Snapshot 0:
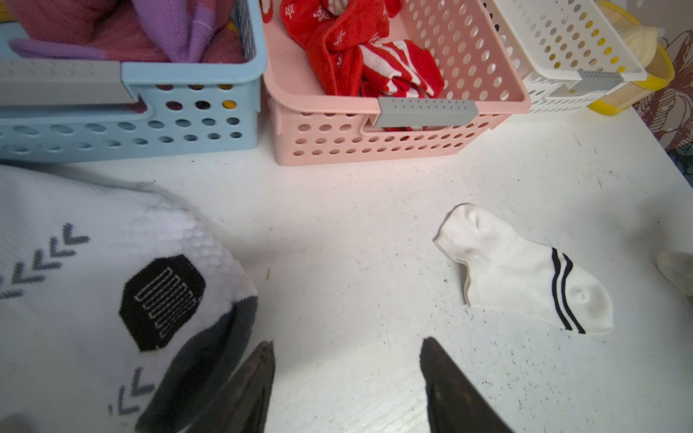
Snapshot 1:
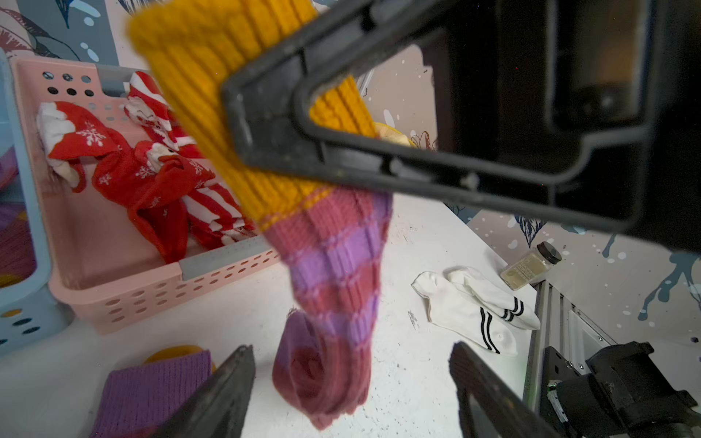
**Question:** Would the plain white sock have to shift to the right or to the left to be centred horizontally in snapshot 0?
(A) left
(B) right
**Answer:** (A) left

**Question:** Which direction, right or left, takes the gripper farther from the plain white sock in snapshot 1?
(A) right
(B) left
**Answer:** (B) left

